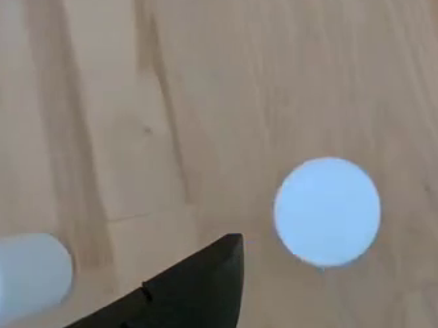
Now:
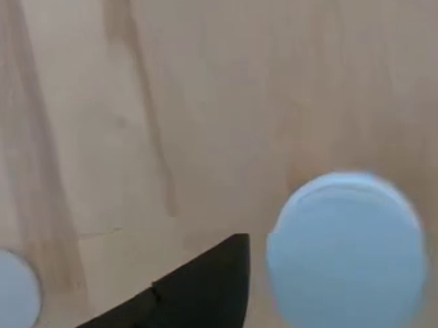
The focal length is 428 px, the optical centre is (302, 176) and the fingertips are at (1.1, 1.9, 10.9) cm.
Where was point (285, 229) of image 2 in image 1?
[280, 205]
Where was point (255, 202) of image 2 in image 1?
[251, 193]
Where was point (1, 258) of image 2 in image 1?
[42, 241]
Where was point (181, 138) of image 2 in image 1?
[195, 144]
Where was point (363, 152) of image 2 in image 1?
[335, 150]
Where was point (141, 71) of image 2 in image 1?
[165, 92]
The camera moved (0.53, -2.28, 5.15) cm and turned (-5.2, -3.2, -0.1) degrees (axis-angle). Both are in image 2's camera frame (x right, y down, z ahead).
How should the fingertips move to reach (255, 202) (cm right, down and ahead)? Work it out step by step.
Same point in image 1: (251, 193)
Lens distortion: small
With the camera's turn undone = (251, 193) rotated by (5.2, 3.2, 0.1) degrees = (275, 154)
Parallax in y = 154 - 202 = -48 px
Pixels from centre = 154 - 176 = -22 px
Depth = (focal length * move down - pixels from centre * move ahead) / parallax = (428 * (-2.28) - (-22) * 5.15) / (-48) = (-975.84 - (-113.3)) / (-48) = -862.54 / (-48) = 18.0 cm
Right of the camera = (x - centre x) * depth / focal length = (255 - 302) * 18.0 / 428 = -2.0 cm
Down from the camera = (y - centre y) * depth / focal length = (202 - 176) * 18.0 / 428 = 1.1 cm
Offset = (right, down, depth) - fingertips = (-2.0, 1.1, 18.0) - (1.1, 1.9, 10.9) = (-3.1, -0.8, 7.1) cm
Between the fingers? no
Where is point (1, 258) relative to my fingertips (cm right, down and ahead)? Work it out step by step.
Same point in image 1: (42, 241)
Lens distortion: small
With the camera's turn undone = (42, 241) rotated by (5.2, 3.2, 0.1) degrees = (76, 200)
Parallax in x = 76 - 1 = 75 px
Pixels from centre = 76 - 302 = -226 px
Depth = (focal length * move right - pixels from centre * move ahead) / parallax = (428 * 0.53 - (-226) * 5.15) / 75 = (226.84 - (-1163.9)) / 75 = 1390.74 / 75 = 18.5 cm
Right of the camera ~ -13.2 cm
Down from the camera ~ 3.6 cm
Offset = (right, down, depth) - fingertips = (-13.2, 3.6, 18.5) - (1.1, 1.9, 10.9) = (-14.3, 1.7, 7.6) cm
Between the fingers? no
